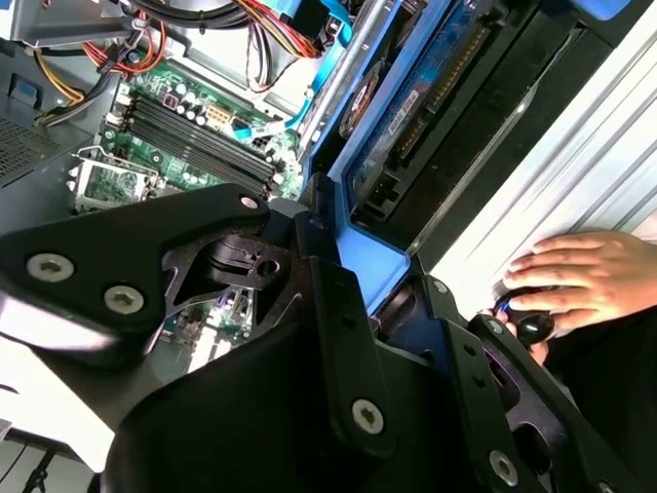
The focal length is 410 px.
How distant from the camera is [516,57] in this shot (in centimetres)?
11.9

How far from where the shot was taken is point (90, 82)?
345 millimetres

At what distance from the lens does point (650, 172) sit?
1.316 ft

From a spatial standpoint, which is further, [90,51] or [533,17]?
[90,51]

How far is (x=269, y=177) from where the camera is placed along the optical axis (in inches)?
14.68

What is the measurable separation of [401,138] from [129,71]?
26.9 centimetres

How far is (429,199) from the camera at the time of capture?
14.1 centimetres

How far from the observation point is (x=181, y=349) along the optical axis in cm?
42.3

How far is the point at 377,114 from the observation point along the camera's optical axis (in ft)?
0.506

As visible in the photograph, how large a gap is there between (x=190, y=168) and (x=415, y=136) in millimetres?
288

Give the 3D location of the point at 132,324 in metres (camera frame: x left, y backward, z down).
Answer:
(0.031, -0.063, 0.012)

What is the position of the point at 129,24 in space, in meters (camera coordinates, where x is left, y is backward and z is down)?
(0.142, -0.289, -0.158)

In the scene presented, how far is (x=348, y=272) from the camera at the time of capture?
3.86 inches

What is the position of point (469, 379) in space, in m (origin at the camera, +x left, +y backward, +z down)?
(-0.030, -0.086, 0.029)

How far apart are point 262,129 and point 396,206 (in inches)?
7.78

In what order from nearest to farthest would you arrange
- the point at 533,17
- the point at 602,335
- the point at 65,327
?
1. the point at 65,327
2. the point at 533,17
3. the point at 602,335

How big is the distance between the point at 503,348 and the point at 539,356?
41.3 centimetres

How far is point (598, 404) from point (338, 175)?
0.748 m

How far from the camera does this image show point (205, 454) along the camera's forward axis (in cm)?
5.6

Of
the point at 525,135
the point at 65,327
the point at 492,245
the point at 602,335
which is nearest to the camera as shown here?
the point at 65,327

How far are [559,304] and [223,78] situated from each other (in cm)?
39.3

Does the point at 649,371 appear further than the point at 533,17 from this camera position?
Yes

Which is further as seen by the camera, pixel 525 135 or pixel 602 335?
pixel 602 335
